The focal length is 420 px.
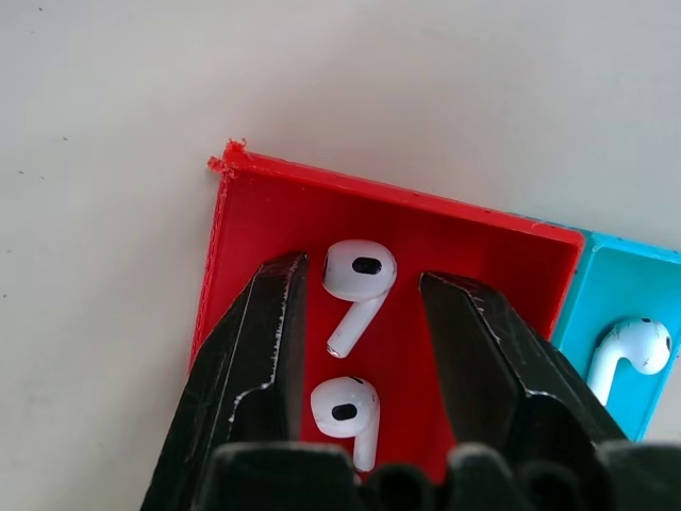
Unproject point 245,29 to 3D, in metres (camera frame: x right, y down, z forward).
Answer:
(-0.020, -0.049, 0.090)

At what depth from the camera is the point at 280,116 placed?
0.311ft

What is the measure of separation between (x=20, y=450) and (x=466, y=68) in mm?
145

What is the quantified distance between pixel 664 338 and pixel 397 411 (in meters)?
0.07

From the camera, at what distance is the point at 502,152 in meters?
0.11

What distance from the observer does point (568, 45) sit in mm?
103

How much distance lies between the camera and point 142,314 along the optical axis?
100 mm

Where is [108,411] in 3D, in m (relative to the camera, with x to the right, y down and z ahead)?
(-0.058, 0.040, 0.105)

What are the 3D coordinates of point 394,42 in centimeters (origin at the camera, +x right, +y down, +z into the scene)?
(1.3, -4.9, 9.6)

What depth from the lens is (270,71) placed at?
9.3cm

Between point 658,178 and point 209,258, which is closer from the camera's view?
point 209,258

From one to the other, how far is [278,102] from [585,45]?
78 mm

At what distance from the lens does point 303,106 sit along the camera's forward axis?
9.5cm

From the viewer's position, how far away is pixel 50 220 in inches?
3.65

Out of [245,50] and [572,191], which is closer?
[245,50]

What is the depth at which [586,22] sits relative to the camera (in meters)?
0.10

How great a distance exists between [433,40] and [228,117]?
0.05 meters

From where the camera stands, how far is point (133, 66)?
8.8cm

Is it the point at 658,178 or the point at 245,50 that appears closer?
the point at 245,50

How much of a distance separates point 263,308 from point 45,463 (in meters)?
0.08

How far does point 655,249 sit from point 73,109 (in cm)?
14.3
